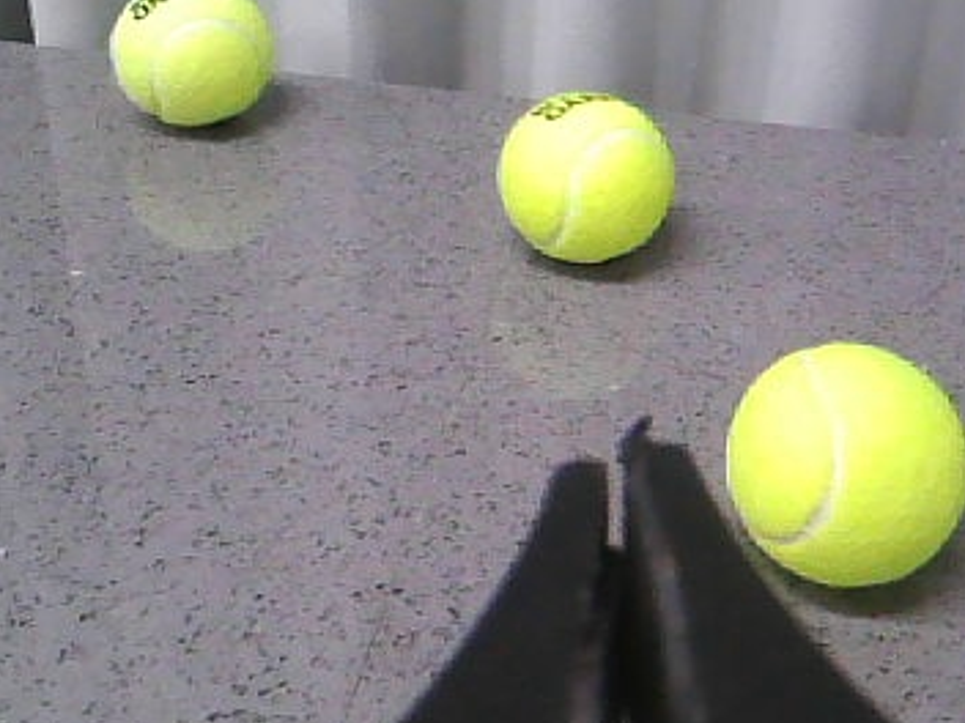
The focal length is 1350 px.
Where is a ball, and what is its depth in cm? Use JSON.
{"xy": [848, 464], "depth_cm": 35.3}
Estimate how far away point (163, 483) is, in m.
0.40
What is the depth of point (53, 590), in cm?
36.4
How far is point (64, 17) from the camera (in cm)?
69.9
